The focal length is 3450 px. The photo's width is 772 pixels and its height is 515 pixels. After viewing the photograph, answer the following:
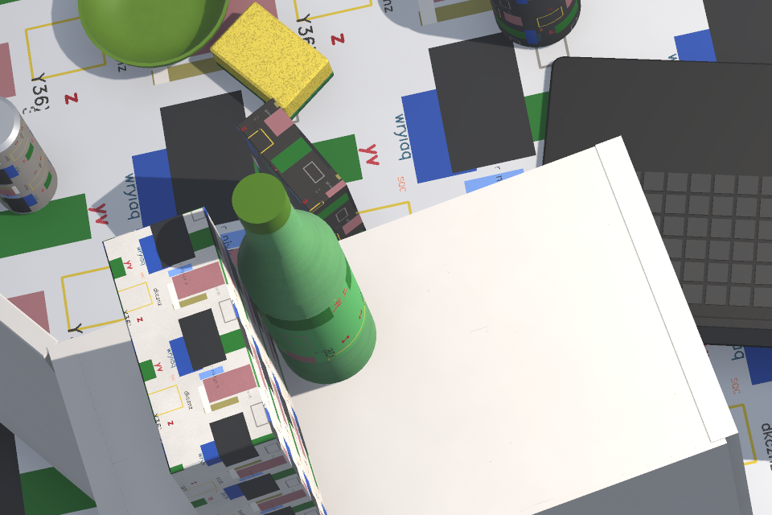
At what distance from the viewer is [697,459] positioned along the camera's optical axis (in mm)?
2056

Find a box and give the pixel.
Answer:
(211, 372)

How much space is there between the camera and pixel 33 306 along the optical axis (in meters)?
2.842

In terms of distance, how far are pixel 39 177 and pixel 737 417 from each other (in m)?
0.603

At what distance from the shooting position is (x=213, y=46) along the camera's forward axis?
2.867m

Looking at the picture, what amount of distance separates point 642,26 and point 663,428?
2.778 feet

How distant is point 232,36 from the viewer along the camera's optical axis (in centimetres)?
286.8

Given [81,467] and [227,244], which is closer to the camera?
[81,467]

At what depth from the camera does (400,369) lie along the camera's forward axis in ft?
6.871

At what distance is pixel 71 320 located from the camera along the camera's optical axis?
9.293 feet

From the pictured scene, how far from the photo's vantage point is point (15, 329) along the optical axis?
7.026 feet

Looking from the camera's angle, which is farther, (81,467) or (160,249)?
(81,467)

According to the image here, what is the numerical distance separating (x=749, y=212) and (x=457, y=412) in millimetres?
739

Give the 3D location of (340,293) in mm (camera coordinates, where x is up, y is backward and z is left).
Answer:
(-21, -1995, 26)

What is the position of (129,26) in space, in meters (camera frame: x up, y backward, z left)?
(0.195, -2.916, 0.216)

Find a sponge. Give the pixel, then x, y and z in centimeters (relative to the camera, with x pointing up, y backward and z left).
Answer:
(272, 60), at (16.3, -285.4, 9.4)

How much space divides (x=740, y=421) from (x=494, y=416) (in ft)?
2.223

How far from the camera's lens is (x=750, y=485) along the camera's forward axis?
269.7 centimetres

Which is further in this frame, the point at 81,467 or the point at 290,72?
the point at 290,72
